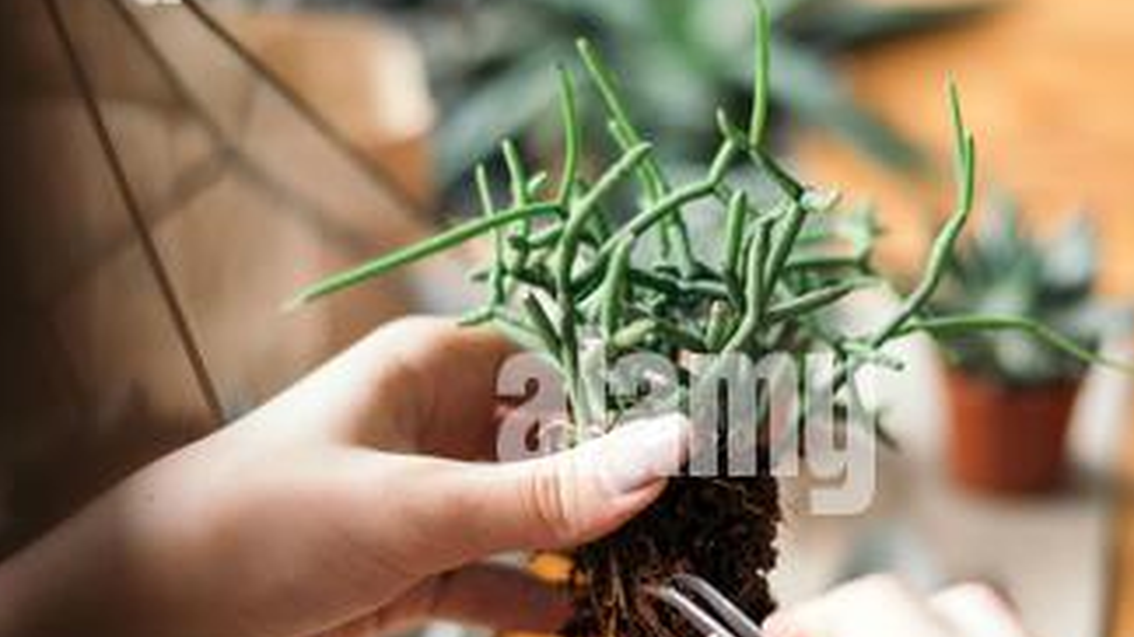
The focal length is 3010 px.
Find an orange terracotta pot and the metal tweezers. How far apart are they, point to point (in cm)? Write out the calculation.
Orange terracotta pot: pixel (1009, 435), depth ≈ 99.2 cm
Metal tweezers: pixel (743, 635), depth ≈ 69.1 cm
Difference in the image plane ≈ 10.5 cm
Depth difference = 99.2 - 69.1 = 30.1 cm
Total distance = sqrt(difference in the image plane^2 + depth difference^2) = sqrt(10.5^2 + 30.1^2) = 31.9 cm
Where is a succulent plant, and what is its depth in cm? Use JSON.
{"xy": [698, 320], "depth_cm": 71.2}
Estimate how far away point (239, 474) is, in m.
0.72
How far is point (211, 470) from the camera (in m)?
0.72
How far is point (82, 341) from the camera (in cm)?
69.5
